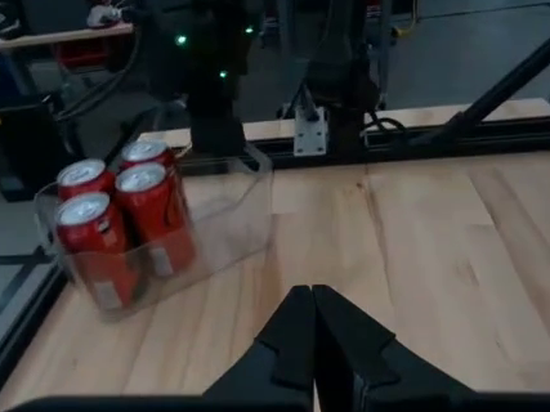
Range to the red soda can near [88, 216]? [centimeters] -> 40 cm
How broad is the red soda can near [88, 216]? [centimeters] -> 6 cm
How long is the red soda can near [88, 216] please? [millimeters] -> 123 mm
